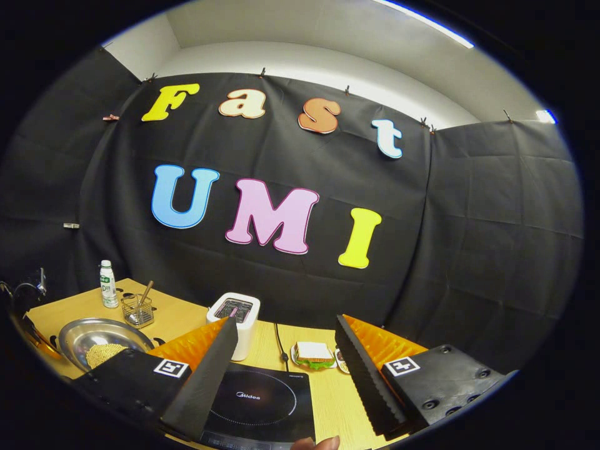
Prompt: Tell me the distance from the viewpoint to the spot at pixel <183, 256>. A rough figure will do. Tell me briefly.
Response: It's roughly 83cm from the lens.

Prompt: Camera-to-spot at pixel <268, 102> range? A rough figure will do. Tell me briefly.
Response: Somewhere near 92cm.

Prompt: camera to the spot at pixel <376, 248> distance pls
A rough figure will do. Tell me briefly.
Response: Approximately 101cm.

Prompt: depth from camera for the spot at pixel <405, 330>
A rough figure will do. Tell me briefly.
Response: Somewhere near 92cm.

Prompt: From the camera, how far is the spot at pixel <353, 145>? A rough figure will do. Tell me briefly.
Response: That's 101cm.

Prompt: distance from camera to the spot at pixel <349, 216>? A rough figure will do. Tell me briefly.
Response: Approximately 98cm.

